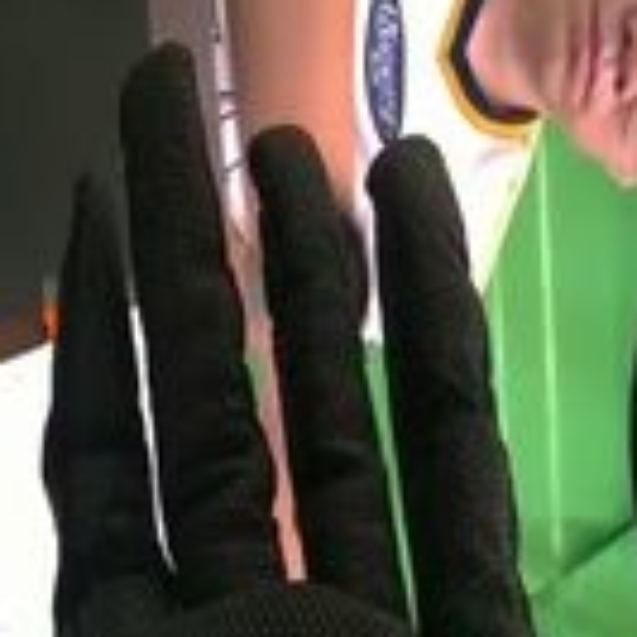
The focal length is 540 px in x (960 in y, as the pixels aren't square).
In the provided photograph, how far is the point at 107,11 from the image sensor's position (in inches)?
10.89

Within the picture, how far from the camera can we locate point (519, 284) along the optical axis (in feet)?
4.198

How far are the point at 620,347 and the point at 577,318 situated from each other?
10.2cm

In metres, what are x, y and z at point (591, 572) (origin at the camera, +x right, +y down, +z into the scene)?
(0.636, 0.334, 1.262)

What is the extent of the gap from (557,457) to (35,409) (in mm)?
1272

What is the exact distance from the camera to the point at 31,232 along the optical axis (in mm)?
203

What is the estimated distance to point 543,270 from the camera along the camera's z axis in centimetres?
127.3

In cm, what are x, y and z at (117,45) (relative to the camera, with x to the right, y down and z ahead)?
(-10.6, -8.1, 28.4)

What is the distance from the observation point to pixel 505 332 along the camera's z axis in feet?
4.212

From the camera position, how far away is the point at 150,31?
0.330 meters

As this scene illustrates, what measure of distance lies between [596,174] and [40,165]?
1.294 metres

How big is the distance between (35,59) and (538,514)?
1.275 meters

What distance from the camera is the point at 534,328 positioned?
50.26 inches

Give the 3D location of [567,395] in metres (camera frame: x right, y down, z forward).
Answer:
(0.578, 0.102, 1.268)

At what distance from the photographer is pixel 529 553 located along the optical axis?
127.7 centimetres

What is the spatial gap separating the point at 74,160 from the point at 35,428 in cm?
7.2

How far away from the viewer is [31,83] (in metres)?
0.210
